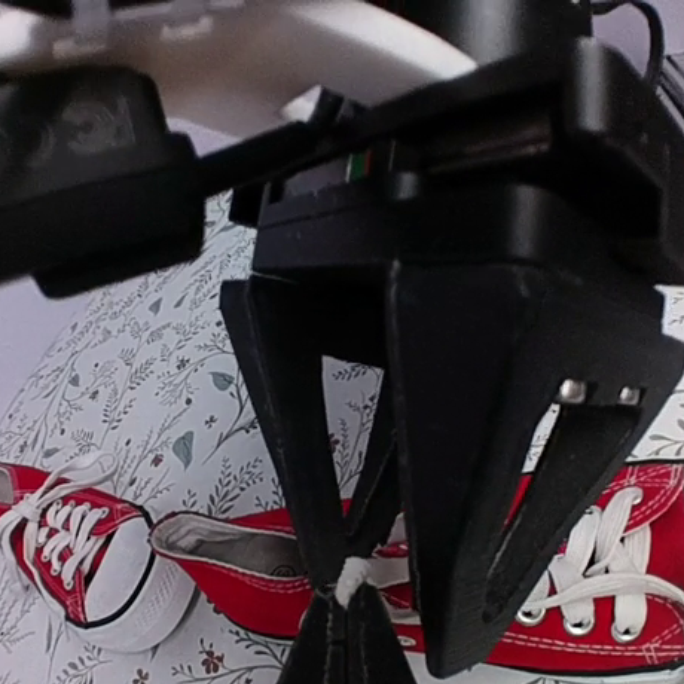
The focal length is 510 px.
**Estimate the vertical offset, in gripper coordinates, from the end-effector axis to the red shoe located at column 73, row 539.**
123 millimetres down

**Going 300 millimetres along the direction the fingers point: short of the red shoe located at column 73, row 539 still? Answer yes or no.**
no

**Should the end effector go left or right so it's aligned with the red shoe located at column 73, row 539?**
left

